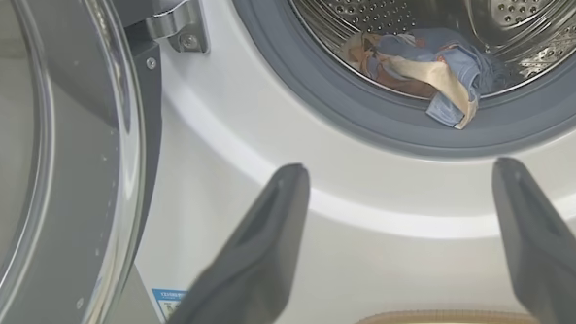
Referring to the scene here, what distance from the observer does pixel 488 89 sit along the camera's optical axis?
39.5 centimetres

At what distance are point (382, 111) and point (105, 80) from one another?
0.788ft

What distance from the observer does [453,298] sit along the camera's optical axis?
0.472 m

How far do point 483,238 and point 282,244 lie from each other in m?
0.378

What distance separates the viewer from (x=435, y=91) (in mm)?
419

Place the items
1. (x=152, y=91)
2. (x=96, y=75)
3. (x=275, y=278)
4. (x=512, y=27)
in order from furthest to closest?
(x=512, y=27), (x=152, y=91), (x=96, y=75), (x=275, y=278)

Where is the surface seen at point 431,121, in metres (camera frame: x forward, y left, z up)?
(0.402, -0.125, 0.035)

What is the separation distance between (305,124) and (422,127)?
9.8 cm

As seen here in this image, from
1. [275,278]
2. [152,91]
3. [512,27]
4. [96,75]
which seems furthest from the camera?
[512,27]

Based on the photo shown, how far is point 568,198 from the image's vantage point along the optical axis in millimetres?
386

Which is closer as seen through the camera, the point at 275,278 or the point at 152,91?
the point at 275,278

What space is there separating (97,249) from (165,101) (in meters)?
0.182

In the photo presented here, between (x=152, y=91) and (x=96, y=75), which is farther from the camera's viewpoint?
(x=152, y=91)

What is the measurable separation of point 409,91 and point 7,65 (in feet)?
0.982

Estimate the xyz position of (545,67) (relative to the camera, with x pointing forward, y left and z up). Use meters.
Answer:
(0.370, -0.221, 0.081)

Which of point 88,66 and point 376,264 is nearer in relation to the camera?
point 88,66

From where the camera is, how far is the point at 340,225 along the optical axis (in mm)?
439

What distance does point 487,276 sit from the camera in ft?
1.461

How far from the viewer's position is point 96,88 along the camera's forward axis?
223 mm

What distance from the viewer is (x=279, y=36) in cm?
36.3

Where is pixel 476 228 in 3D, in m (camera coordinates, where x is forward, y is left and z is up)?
(0.420, -0.173, -0.064)

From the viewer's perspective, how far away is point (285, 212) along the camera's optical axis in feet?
0.301

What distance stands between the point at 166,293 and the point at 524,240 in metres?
0.508
